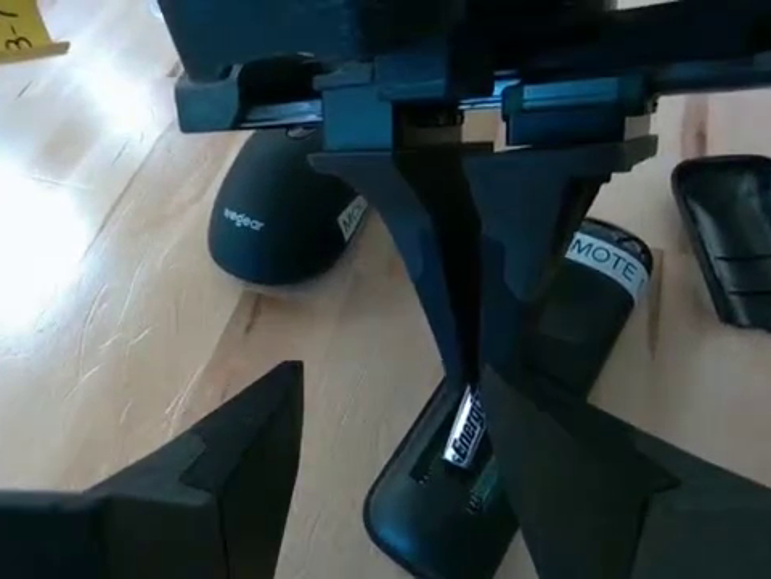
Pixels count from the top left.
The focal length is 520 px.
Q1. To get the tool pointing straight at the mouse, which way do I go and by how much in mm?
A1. left: 35 mm, then up: 11 mm

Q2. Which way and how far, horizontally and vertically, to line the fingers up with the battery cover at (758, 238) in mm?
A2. right: 137 mm, then up: 11 mm

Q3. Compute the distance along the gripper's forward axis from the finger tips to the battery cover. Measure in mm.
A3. approx. 84 mm

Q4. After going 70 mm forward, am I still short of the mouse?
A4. yes

